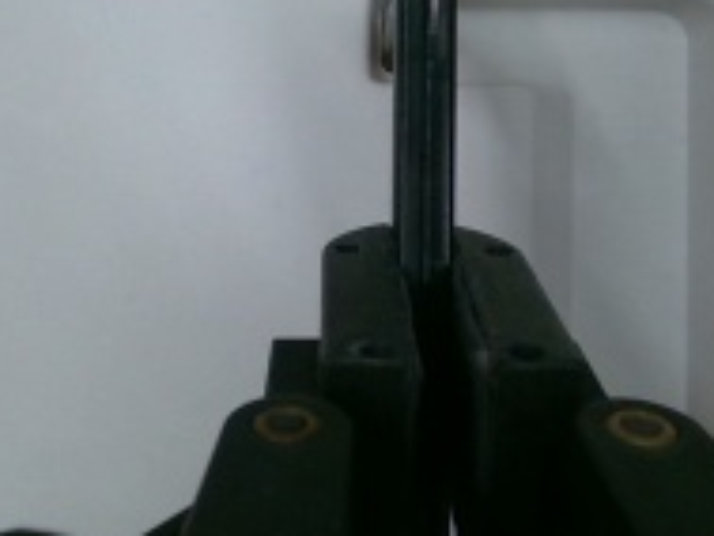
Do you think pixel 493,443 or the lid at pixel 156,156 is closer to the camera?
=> pixel 493,443
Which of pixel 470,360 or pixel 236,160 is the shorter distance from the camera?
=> pixel 470,360
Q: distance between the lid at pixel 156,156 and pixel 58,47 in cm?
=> 3.5 centimeters
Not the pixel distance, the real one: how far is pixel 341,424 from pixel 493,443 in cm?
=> 1.5 centimeters
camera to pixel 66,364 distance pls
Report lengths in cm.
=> 18.3 centimeters
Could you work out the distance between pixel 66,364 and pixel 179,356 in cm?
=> 2.6 centimeters
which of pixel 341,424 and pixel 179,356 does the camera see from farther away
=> pixel 179,356
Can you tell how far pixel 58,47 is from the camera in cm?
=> 18.4 centimeters
